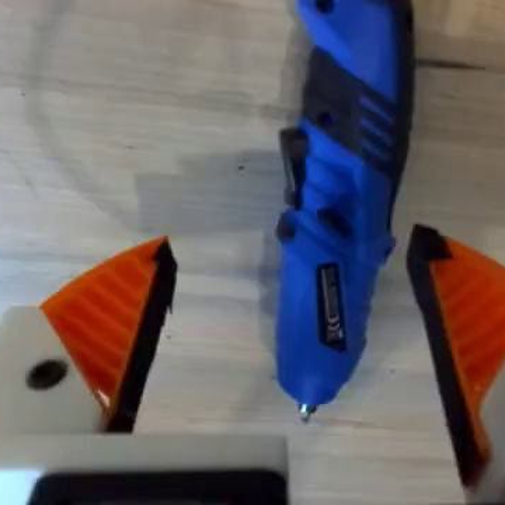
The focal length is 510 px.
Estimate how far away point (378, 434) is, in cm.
34.0
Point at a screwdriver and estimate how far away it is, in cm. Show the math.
Pixel: (341, 198)
Edge pixels: (287, 204), (392, 213)
Span in pixels = √((392 − 287)² + (213 − 204)²) = 105 px
Real span ≈ 4.6 cm
Depth = focal length × real span / span in pixels = 510 × 4.6 / 105 = 22.3 cm
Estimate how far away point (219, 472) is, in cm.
10.6
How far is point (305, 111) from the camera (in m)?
0.21
